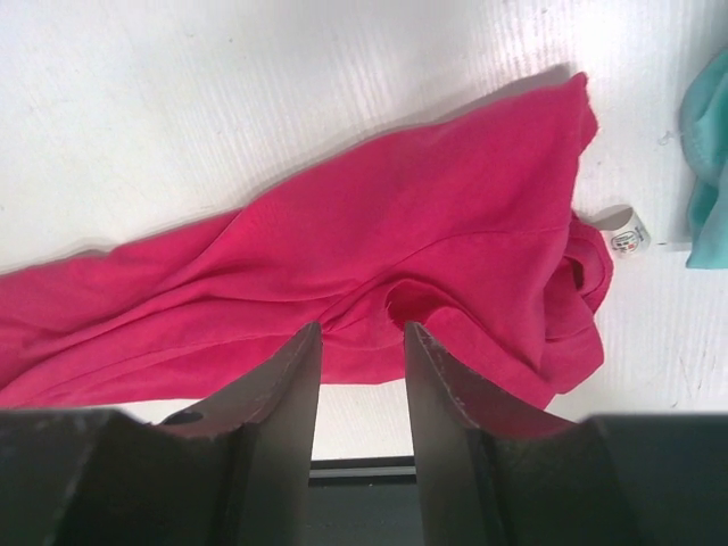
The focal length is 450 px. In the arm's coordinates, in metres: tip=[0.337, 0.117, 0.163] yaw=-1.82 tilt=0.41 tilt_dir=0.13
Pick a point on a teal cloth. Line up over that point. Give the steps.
Teal cloth: at (703, 113)
Where the gripper would land: (396, 211)
Gap right in the picture ≈ 0.148 m
Gap up in the picture ≈ 0.053 m
Picture right, in the arm's axes = (cos(yaw), sin(yaw)) = (cos(-1.82), sin(-1.82)) = (-0.247, -0.969)
Picture up, in the arm's axes = (-sin(yaw), cos(yaw)) = (0.969, -0.247)
Move = gap right × picture right + gap up × picture up = 0.148 × (-0.247, -0.969) + 0.053 × (0.969, -0.247) = (0.015, -0.157) m
Target = tip + move = (0.337, 0.117) + (0.015, -0.157) = (0.352, -0.040) m
Distance to move = √(0.015² + (-0.157)²) = 0.158 m
Lined up to begin with (within 0.02 m)? 0.158 ≥ 0.02, so no
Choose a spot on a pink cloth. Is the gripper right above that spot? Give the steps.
Pink cloth: at (444, 226)
Where the gripper would land: (396, 211)
Gap right in the picture ≈ 0.027 m
Gap up in the picture ≈ -0.010 m
Picture right, in the arm's axes = (cos(yaw), sin(yaw)) = (cos(-1.82), sin(-1.82)) = (-0.247, -0.969)
Picture up, in the arm's axes = (-sin(yaw), cos(yaw)) = (0.969, -0.247)
Move = gap right × picture right + gap up × picture up = 0.027 × (-0.247, -0.969) + (-0.010) × (0.969, -0.247) = (-0.016, -0.024) m
Target = tip + move = (0.337, 0.117) + (-0.016, -0.024) = (0.321, 0.093) m
Distance to move = √((-0.016)² + (-0.024)²) = 0.029 m
Lined up (within 0.02 m)? 0.029 ≥ 0.02, so no
